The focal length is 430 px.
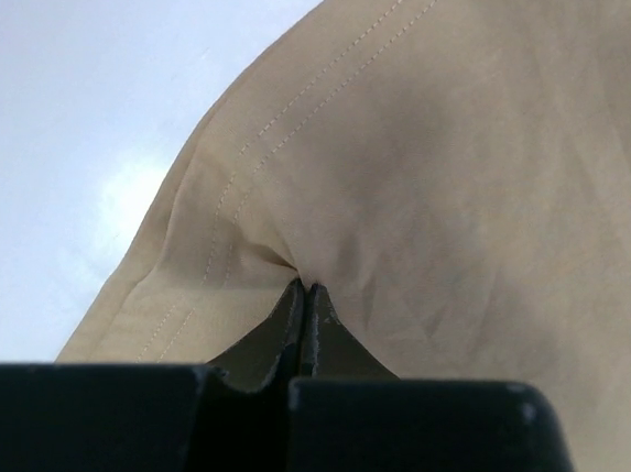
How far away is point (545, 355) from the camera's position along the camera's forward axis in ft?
0.486

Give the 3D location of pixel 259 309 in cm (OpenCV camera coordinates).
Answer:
(-1.9, 2.5, 14.8)

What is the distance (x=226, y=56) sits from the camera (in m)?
0.131

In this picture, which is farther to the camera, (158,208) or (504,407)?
(158,208)

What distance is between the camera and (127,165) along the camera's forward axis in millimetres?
140

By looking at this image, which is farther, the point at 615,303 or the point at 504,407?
the point at 615,303

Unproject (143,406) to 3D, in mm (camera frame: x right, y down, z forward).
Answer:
(-13, 13, 32)

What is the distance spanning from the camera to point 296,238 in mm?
136

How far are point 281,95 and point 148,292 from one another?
0.081 metres

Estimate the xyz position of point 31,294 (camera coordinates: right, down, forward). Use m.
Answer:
(-0.100, 0.021, 0.154)

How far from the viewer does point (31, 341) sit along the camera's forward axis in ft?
0.520

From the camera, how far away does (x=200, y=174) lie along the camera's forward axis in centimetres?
13.7

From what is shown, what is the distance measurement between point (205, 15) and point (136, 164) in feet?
0.165

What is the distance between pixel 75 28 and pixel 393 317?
134 millimetres

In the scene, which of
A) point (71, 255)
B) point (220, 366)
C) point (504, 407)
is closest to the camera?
point (504, 407)

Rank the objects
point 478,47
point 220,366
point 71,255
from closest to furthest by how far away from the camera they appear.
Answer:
point 220,366 → point 478,47 → point 71,255

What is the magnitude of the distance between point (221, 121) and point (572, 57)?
0.348ft

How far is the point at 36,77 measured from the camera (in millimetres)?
134

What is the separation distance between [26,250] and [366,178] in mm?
118

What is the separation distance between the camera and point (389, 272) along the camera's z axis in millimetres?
141

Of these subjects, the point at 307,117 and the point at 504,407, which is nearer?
the point at 504,407

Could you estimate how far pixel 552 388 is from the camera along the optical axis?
15.1 centimetres
